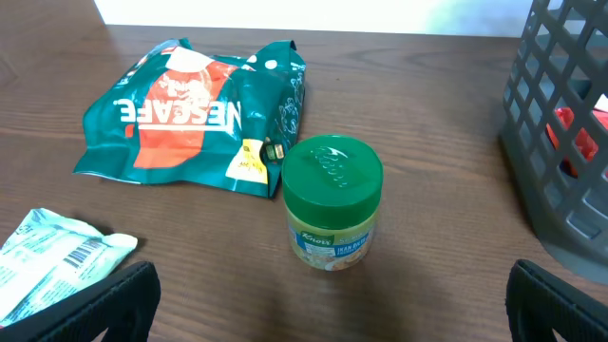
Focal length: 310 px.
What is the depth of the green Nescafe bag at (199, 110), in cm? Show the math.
True span ≈ 19.9 cm
Opposite edges: (98, 99), (299, 121)
Span in pixels = √((299 - 98)² + (121 - 99)²) = 202 px
Depth = focal length × true span / span in pixels = 310 × 19.9 / 202 = 30.5 cm
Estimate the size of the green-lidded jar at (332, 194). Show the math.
True span ≈ 9.9 cm
Opposite edges: (332, 135), (332, 270)
Span in pixels = 270 - 135 = 135 px
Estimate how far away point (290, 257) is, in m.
0.246
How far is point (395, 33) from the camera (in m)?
0.547
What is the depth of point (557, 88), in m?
0.220
